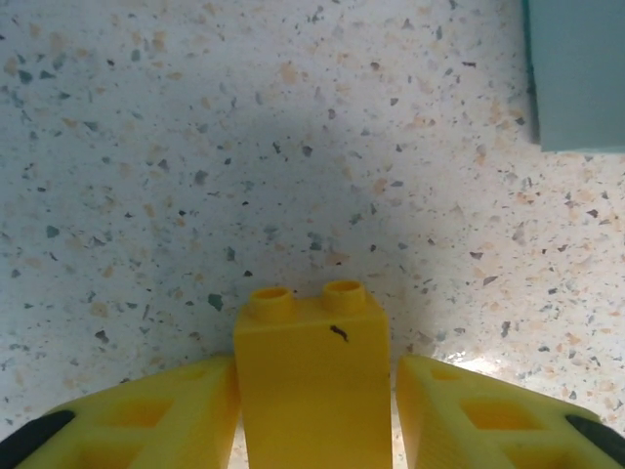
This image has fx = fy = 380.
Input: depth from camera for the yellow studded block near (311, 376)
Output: Around 7.8 centimetres.
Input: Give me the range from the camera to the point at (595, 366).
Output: Around 10.1 centimetres.
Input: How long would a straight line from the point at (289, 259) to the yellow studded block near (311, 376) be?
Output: Around 2.6 centimetres.
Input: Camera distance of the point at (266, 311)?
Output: Around 7.9 centimetres.
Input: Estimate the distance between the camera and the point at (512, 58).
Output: Around 8.5 centimetres.
